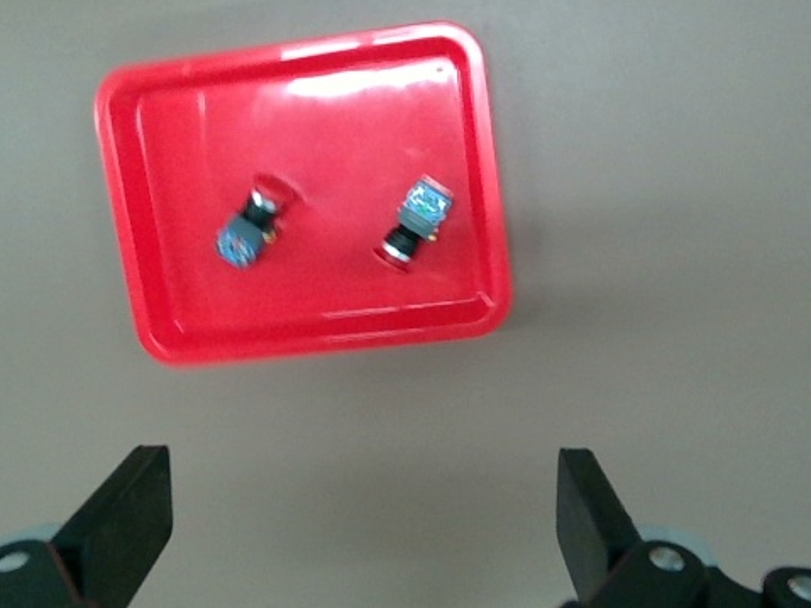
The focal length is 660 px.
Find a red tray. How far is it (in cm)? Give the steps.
Pixel: (359, 114)
Edges: (115, 223), (497, 173)
Size in the image = √((497 − 115)² + (223 − 173)²) = 385 px
True size ≈ 33.2 cm
Distance = focal length × true size / size in the image = 660 × 33.2 / 385 = 56.9 cm
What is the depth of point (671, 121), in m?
0.549
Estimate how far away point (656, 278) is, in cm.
56.9
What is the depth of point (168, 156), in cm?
58.4
